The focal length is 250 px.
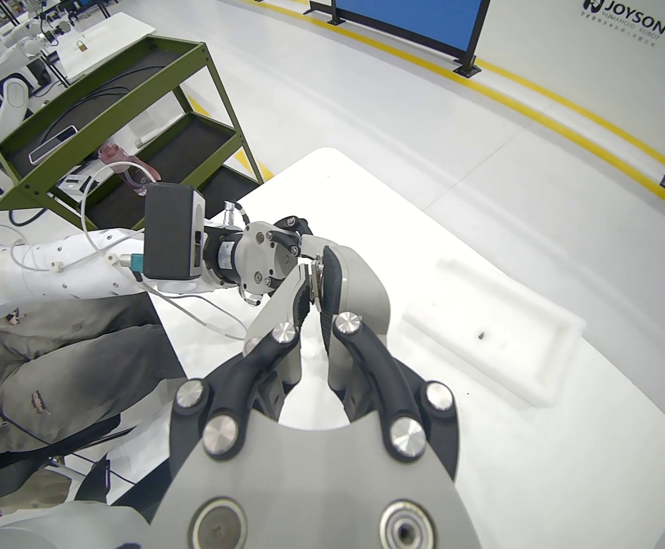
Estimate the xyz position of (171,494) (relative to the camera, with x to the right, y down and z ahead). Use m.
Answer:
(-0.031, 0.048, 0.049)

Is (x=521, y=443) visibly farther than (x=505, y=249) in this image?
No

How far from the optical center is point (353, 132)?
1.649m

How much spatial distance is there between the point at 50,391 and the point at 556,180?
7.308 ft

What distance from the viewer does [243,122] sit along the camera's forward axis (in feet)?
6.114

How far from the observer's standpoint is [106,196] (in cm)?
98.9

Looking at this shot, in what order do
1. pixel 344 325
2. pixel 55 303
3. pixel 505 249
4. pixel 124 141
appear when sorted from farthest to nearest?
pixel 124 141 > pixel 505 249 > pixel 55 303 > pixel 344 325

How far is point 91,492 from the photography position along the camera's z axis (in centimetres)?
62.2

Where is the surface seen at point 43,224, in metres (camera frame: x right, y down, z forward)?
(-1.863, -0.286, 1.566)

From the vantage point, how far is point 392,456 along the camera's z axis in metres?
0.055

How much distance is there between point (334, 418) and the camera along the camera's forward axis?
40.7 cm

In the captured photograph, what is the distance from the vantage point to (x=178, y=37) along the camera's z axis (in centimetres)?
283.4

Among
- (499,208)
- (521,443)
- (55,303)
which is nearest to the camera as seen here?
(521,443)

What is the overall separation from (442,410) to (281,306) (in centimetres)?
6.5

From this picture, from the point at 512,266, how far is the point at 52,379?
1.648 metres

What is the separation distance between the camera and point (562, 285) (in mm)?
1043

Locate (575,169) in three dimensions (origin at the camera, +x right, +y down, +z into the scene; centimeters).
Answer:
(148.3, -56.4, 129.5)

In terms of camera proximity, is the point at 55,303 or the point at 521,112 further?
the point at 521,112

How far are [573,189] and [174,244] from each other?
1.889m

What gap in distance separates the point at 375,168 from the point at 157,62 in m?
1.125

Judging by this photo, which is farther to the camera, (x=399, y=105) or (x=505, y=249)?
(x=399, y=105)

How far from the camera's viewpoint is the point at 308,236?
21.8 cm

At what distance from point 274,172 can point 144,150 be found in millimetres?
715
